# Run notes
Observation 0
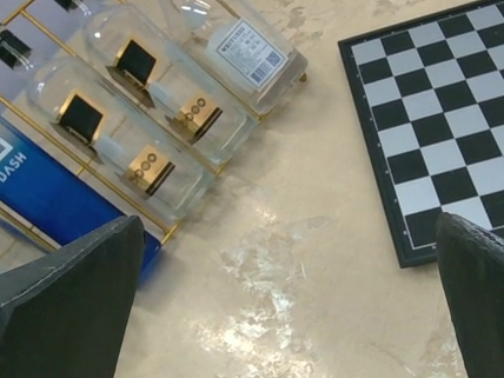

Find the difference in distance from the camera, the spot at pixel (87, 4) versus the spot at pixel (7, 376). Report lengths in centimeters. Approx. 45.8 centimeters.
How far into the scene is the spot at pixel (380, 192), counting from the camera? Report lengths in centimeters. Approx. 49.6 centimeters.
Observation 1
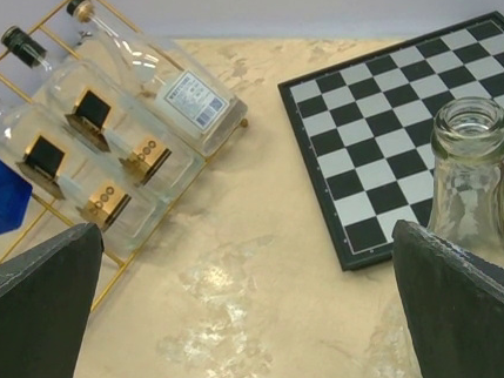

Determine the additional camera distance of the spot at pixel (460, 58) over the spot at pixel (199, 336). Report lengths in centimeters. Approx. 12.1 centimeters.
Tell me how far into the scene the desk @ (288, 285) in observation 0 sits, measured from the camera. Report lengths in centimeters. Approx. 49.9 centimeters.
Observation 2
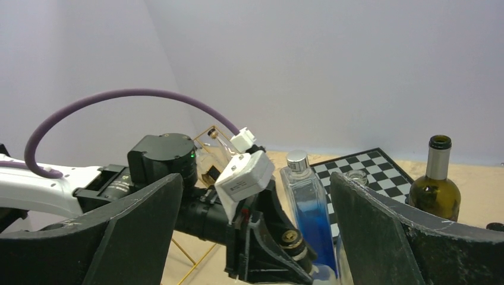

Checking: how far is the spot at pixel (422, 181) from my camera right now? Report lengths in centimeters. Approx. 43.3 centimeters.
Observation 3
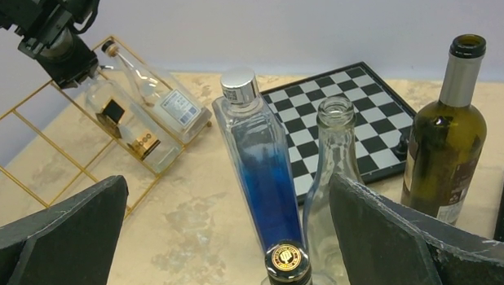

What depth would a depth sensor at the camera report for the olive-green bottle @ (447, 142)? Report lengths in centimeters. Approx. 39.2 centimeters.
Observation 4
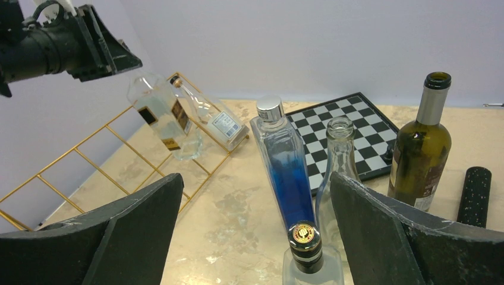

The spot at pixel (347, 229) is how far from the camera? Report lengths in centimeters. Approx. 11.9 centimeters.
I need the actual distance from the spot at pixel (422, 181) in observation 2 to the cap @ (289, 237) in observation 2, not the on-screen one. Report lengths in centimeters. Approx. 27.3 centimeters.
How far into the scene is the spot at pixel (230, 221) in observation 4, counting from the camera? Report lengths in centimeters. Approx. 58.7 centimeters.
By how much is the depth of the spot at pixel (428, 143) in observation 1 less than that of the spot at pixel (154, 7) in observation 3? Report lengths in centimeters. 32.4 centimeters.
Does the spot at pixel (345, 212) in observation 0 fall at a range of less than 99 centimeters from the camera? Yes.
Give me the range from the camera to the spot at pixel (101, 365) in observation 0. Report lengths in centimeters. Approx. 12.3 centimeters.
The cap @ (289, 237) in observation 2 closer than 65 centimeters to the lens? Yes.
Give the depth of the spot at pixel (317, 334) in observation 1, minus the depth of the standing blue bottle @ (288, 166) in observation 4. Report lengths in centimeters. 11.4 centimeters.
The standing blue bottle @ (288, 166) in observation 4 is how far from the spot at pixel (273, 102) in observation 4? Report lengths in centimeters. Approx. 9.9 centimeters.
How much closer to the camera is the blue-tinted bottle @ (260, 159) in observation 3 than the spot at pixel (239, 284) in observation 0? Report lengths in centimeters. 14.8 centimeters.
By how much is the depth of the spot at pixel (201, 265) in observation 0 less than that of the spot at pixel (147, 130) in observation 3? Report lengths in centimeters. 11.0 centimeters.
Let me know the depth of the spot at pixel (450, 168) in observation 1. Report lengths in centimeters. Approx. 22.0 centimeters.
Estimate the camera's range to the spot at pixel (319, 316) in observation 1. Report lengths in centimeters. Approx. 50.1 centimeters.
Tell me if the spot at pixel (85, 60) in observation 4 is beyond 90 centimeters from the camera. No.
